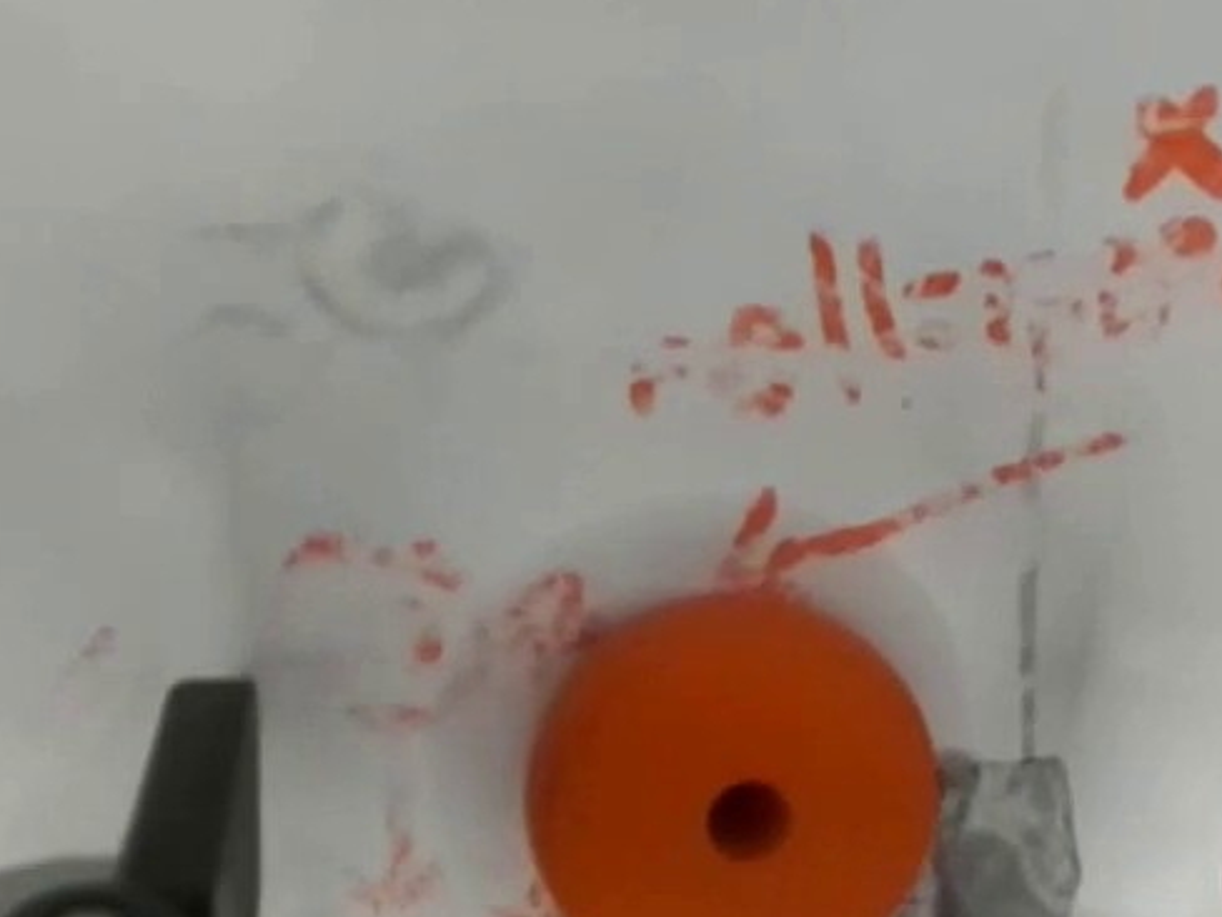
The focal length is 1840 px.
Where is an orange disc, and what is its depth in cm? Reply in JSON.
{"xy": [729, 780], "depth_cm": 16.5}
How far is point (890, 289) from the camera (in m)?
0.163
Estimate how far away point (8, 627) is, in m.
0.170
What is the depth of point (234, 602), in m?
0.170
